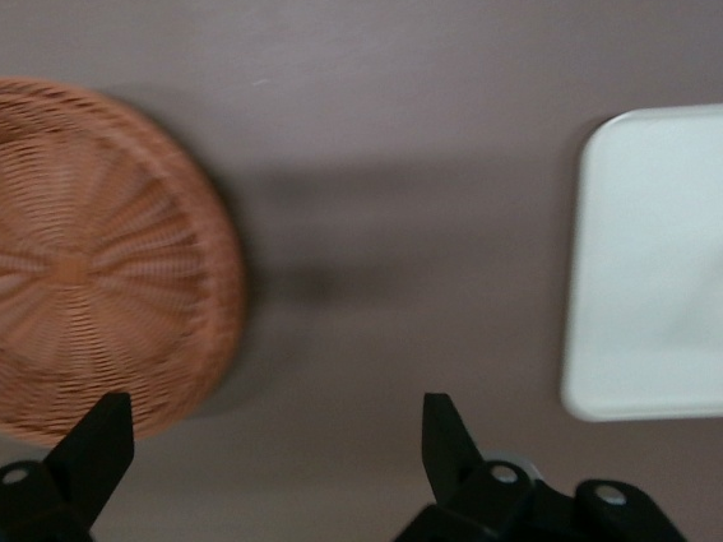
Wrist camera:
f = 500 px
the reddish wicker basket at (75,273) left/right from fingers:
19 centimeters to the left
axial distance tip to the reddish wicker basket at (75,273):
25 centimeters
